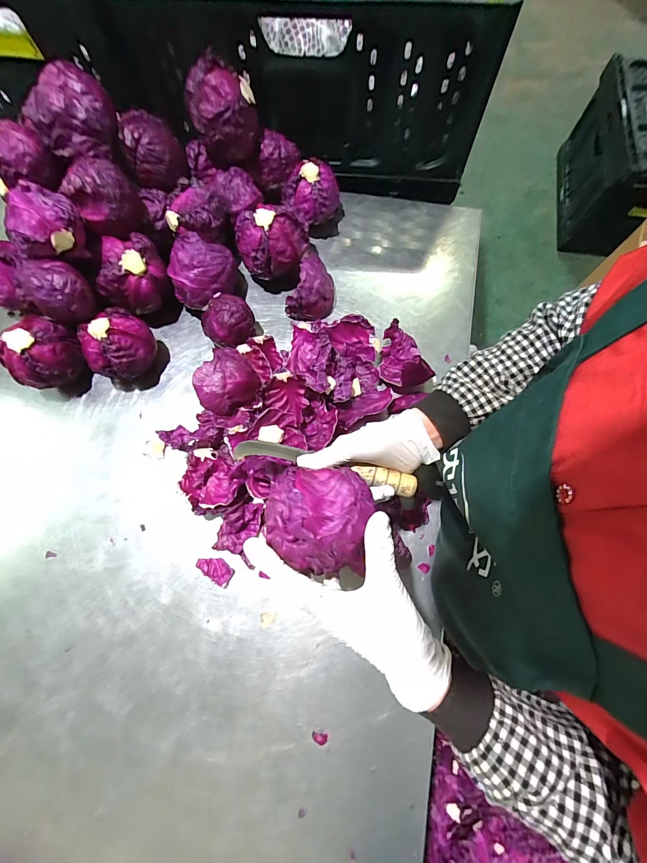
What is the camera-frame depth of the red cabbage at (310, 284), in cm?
59.8
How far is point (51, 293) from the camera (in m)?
0.461
